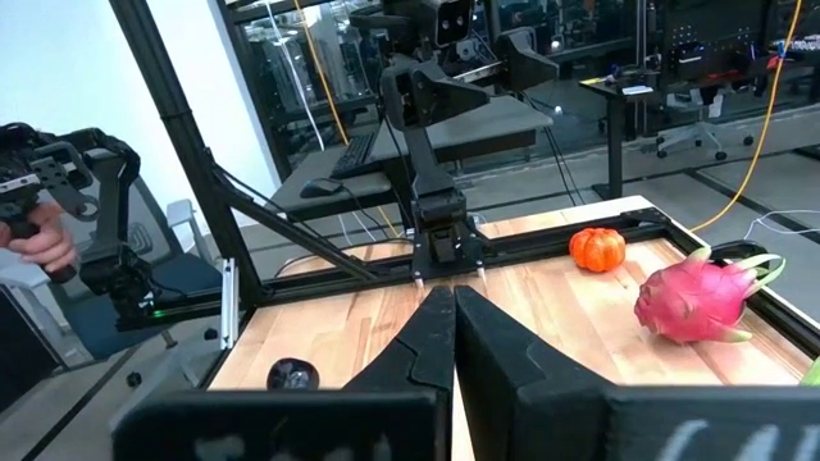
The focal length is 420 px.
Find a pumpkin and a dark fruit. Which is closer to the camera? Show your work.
Pumpkin: pixel (598, 247), depth ≈ 62.1 cm
Dark fruit: pixel (294, 375), depth ≈ 49.2 cm
Comparison: 49.2 < 62.1
Closer to the camera: dark fruit
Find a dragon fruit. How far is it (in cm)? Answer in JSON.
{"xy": [695, 297], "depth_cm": 43.8}
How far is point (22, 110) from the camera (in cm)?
212.1
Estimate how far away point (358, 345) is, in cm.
59.9
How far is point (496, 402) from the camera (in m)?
0.067
